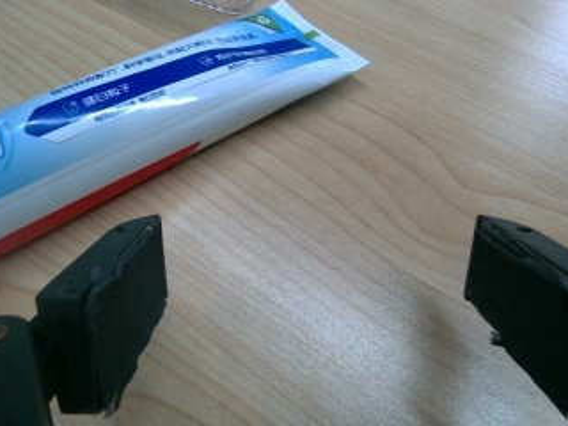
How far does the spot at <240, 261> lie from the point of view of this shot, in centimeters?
12.4 cm
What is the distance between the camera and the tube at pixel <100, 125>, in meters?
0.117 m
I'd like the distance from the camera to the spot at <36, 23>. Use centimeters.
19.5 cm
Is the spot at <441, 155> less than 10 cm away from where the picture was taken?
no
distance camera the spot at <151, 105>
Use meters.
0.124 m
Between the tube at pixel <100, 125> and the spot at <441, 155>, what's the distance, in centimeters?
11.8 cm
